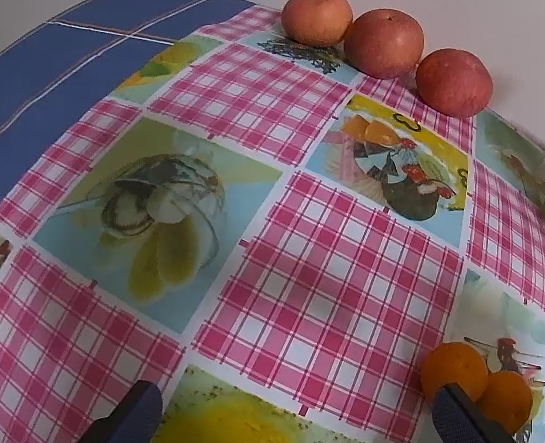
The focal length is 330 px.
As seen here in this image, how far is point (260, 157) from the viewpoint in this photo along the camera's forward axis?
0.680 ft

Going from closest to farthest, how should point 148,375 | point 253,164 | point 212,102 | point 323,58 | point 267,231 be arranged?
point 148,375
point 267,231
point 253,164
point 212,102
point 323,58

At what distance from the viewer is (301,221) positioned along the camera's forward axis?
186 mm

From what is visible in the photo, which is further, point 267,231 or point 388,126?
point 388,126

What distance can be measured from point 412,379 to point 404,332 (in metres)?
0.027

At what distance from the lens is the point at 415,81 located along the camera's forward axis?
313mm

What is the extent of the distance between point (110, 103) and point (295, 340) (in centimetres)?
22.0

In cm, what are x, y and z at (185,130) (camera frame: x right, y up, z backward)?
(-5.9, 6.3, -21.4)

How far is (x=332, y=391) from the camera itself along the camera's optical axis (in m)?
0.138

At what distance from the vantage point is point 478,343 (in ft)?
0.526

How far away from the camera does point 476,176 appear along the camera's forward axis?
237mm

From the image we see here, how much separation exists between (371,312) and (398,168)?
0.357 feet

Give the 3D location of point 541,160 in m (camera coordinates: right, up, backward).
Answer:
(0.314, 0.092, -0.293)

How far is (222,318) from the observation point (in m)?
0.151

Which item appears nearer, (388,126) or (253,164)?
(253,164)

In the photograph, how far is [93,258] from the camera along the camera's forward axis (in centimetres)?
15.9

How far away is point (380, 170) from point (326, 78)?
0.114m

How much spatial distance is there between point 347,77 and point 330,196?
15.3 cm

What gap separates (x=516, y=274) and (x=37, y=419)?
1.017 feet

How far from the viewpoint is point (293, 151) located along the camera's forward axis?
0.698 ft

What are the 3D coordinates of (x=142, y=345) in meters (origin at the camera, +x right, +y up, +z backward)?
(-0.063, -0.056, -0.139)

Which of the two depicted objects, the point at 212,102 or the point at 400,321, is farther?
the point at 212,102

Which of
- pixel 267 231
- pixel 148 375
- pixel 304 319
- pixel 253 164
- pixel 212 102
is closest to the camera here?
pixel 148 375
